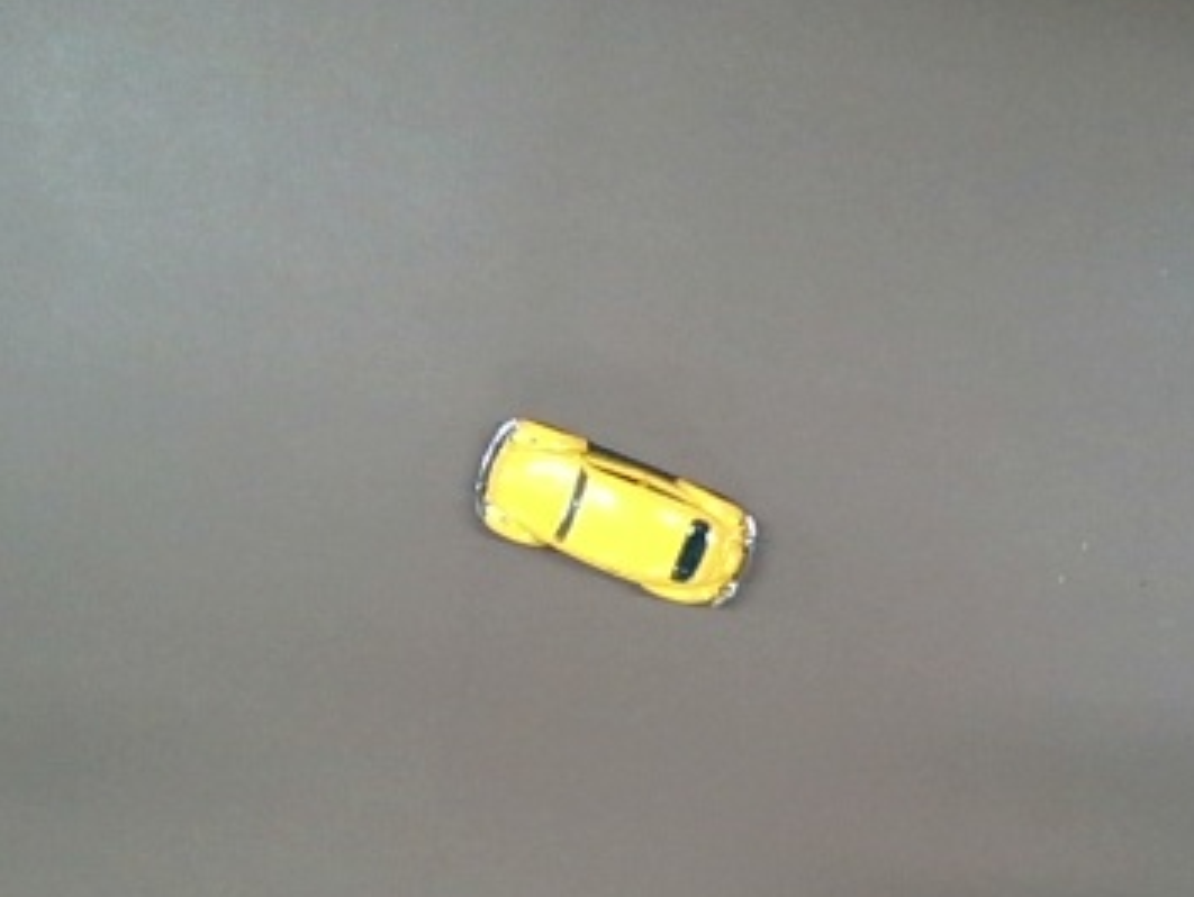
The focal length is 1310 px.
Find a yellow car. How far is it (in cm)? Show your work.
Location: (645, 527)
Edges: (484, 464), (745, 565)
Apparent size = √((745 − 484)² + (565 − 464)²) = 280 px
Physical size ≈ 11.1 cm
Depth = focal length × physical size / apparent size = 1310 × 11.1 / 280 = 51.9 cm
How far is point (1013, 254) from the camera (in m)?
0.513
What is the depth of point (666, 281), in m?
0.518
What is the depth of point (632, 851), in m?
0.562
